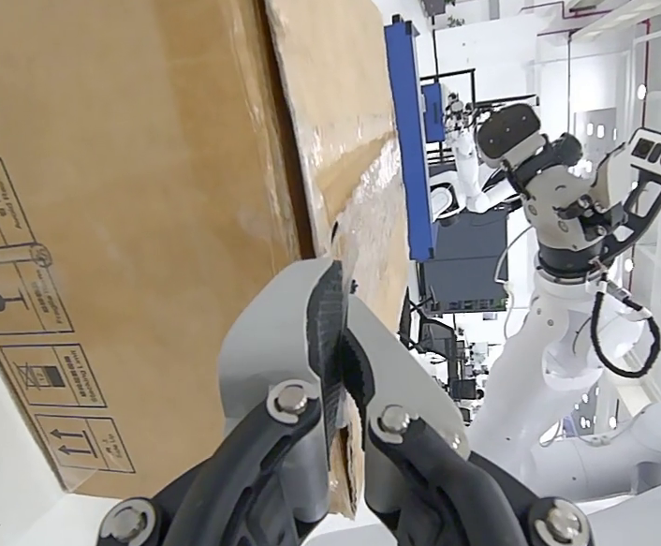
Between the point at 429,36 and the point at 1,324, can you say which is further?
the point at 429,36

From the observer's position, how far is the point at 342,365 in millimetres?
116

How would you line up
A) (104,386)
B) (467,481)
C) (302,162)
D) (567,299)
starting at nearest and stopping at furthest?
(467,481) → (302,162) → (104,386) → (567,299)

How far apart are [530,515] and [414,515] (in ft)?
0.067

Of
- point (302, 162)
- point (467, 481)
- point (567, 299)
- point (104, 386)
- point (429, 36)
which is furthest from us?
point (429, 36)

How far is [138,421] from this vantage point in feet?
0.639

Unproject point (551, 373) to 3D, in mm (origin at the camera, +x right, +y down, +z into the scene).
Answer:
(245, 110, 478)

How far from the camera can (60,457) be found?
0.220 m

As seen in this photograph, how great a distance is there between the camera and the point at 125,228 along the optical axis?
16.0 cm

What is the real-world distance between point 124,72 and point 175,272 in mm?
65

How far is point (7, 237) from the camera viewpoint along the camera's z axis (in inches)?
6.92

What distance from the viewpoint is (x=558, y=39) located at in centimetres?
636.8

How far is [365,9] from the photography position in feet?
0.987

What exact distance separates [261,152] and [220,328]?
2.59 inches

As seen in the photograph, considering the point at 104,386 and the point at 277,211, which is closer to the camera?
the point at 277,211

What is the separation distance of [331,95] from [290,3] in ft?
0.152

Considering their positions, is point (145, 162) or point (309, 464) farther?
point (145, 162)

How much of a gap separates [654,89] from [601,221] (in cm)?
752.3

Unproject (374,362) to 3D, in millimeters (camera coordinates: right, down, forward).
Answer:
(10, 21, 104)

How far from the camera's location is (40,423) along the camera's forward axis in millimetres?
214

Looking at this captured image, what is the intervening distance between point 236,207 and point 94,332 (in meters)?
0.087

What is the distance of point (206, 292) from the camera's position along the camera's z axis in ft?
0.532

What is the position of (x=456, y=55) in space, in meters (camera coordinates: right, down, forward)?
(1.844, -3.180, 6.645)
